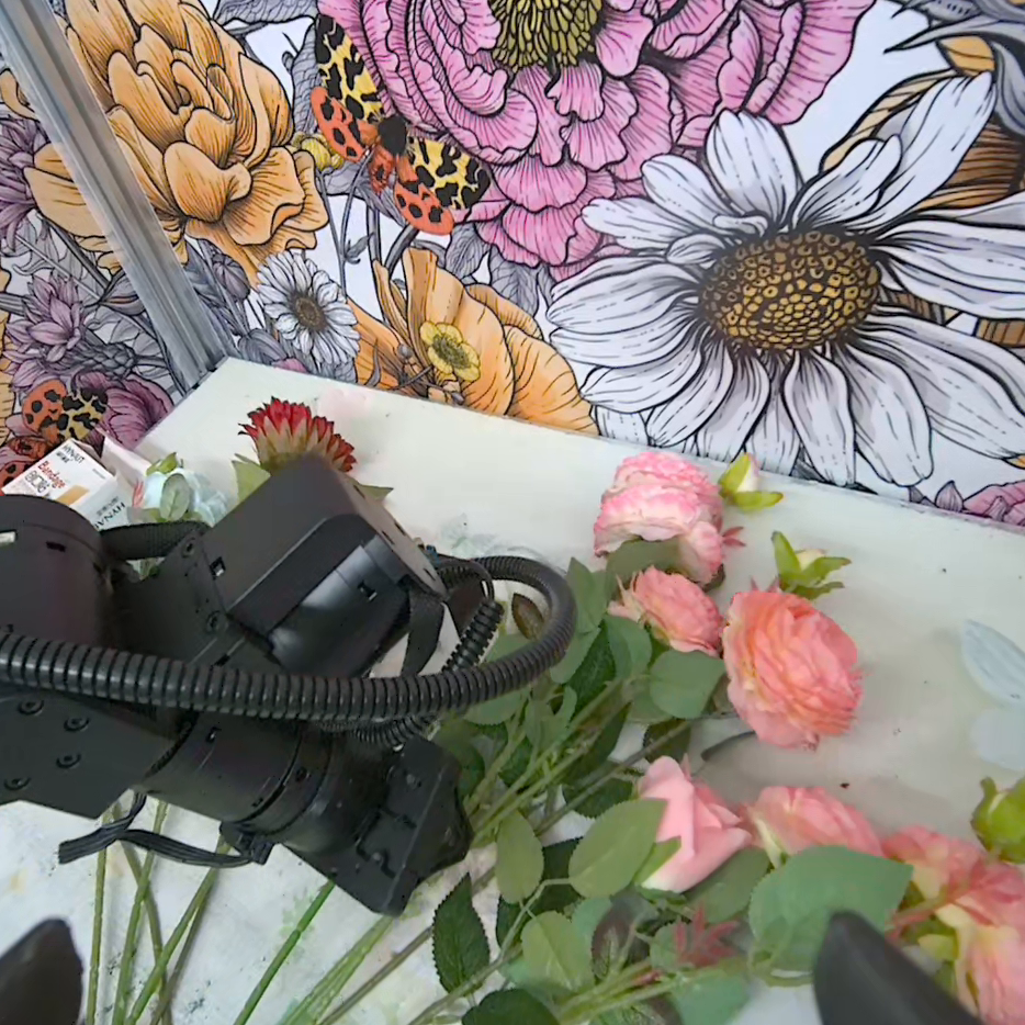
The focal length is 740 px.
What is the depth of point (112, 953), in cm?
41.3
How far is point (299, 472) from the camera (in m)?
0.246
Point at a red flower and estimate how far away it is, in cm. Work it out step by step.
Pixel: (305, 429)
Endpoints: (244, 434), (339, 436)
Apparent span = √((339 − 244)² + (436 − 434)²) = 95 px
Physical span ≈ 7.6 cm
Distance = focal length × physical span / apparent span = 740 × 7.6 / 95 = 59.2 cm
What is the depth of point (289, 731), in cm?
27.3
